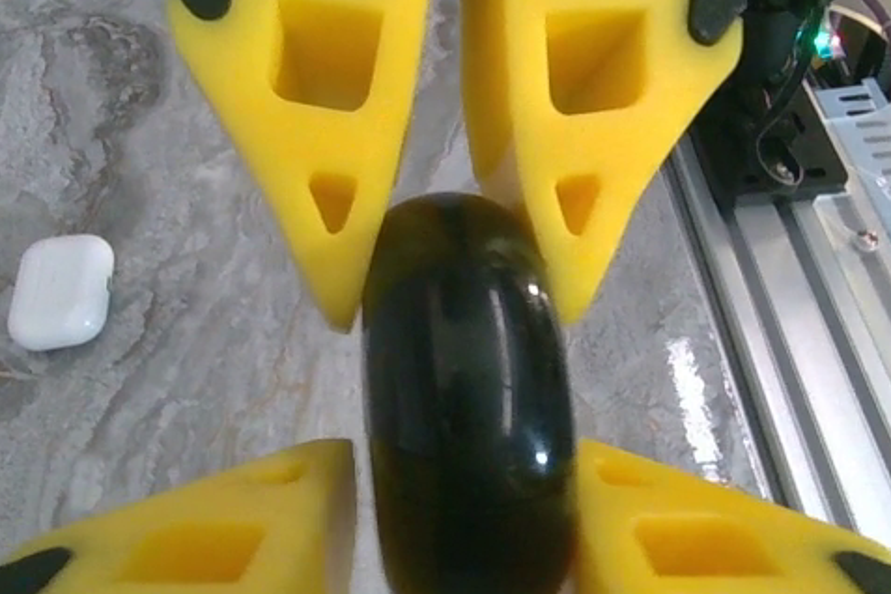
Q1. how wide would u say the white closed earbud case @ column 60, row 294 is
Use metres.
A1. 0.044 m

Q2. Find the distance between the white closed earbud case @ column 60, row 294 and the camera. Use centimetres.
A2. 34.7 cm

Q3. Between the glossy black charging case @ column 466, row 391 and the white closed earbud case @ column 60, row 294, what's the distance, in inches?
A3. 13.3 in

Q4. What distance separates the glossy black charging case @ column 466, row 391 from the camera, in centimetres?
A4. 6.5 cm

